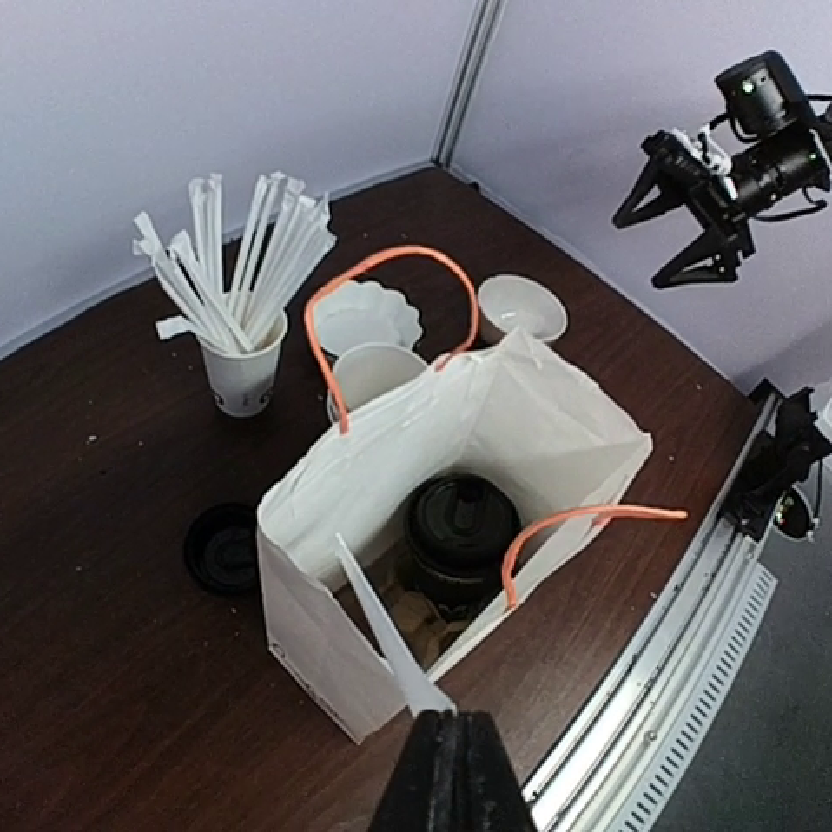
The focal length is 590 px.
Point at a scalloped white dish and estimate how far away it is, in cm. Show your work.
Pixel: (360, 313)
Opposite edges: (315, 322), (416, 311)
Apparent size = √((416 - 315)² + (322 - 311)²) = 102 px
Physical size ≈ 12.2 cm
Distance = focal length · physical size / apparent size = 590 · 12.2 / 102 = 70.6 cm
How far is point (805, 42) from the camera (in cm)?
54.8
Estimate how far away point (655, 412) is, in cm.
75.4
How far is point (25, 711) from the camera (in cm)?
36.4
